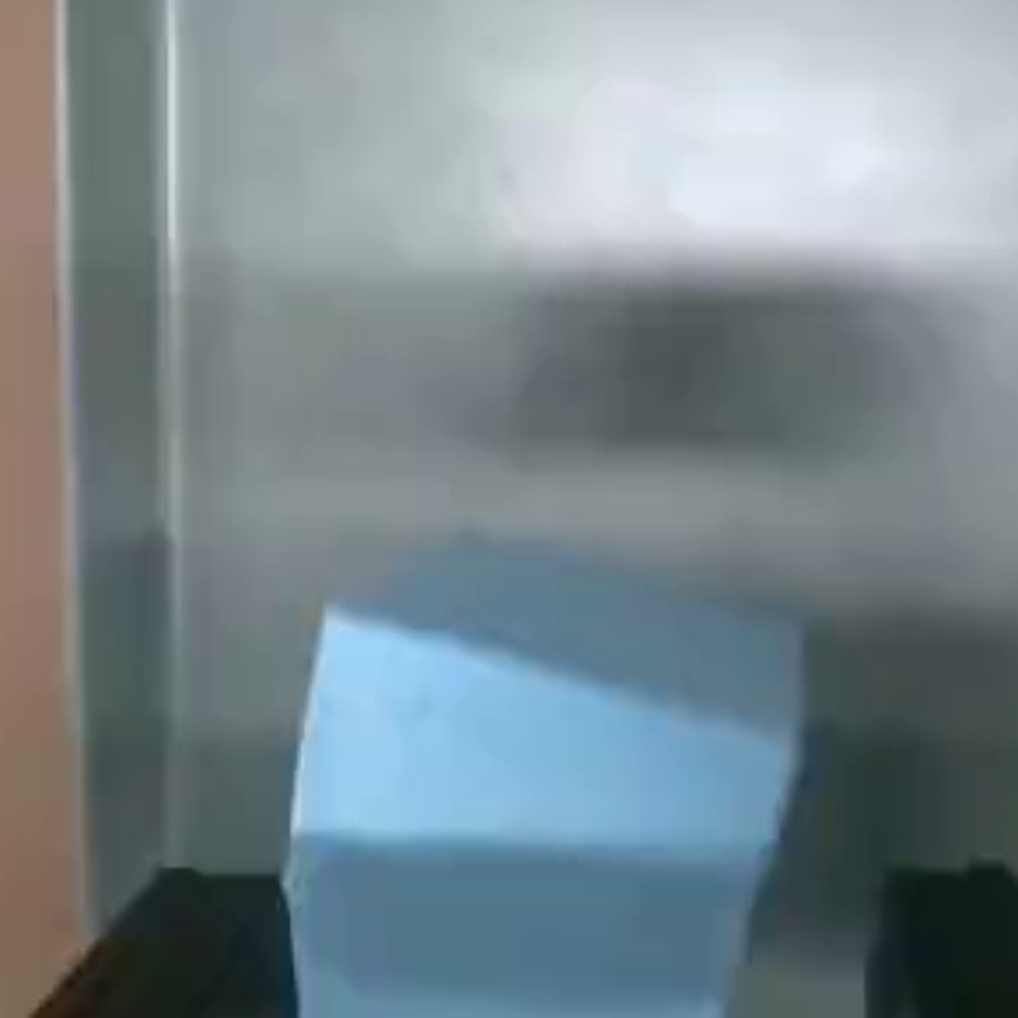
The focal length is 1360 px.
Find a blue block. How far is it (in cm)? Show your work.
Location: (547, 739)
Opposite edges: (298, 785), (751, 906)
Span in pixels = √((751 - 298)² + (906 - 785)²) = 469 px
Real span ≈ 5.6 cm
Distance from the camera = focal length · real span / span in pixels = 1360 · 5.6 / 469 = 16.2 cm
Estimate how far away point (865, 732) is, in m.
0.23
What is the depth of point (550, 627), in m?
0.18
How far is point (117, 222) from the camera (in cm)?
21.7
